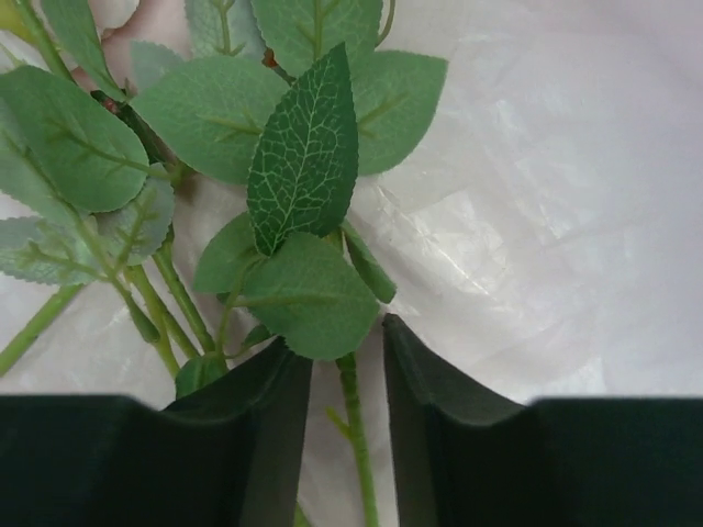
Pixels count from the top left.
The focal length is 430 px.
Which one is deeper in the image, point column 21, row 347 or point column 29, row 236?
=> point column 21, row 347
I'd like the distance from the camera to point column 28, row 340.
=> Point column 28, row 340 sits about 145 millimetres away.
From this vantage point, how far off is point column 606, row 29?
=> Roughly 146 millimetres from the viewpoint.
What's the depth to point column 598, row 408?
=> Approximately 33 millimetres.
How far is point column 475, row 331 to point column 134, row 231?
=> Just about 116 millimetres.
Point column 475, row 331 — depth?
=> Approximately 157 millimetres.
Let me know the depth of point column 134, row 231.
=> Roughly 114 millimetres from the viewpoint.
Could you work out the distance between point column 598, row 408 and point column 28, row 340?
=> ~172 millimetres
